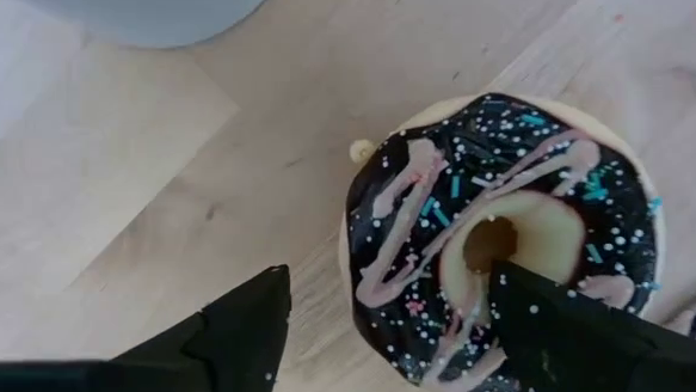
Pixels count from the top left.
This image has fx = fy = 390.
Say the depth of the chocolate donut at pixel x=504, y=244.
I'd estimate 99 mm.
Find the distance between pixel x=182, y=19 and the camera.
Somewhere near 113 mm.
Range to pixel x=414, y=340?
About 93 mm from the camera.
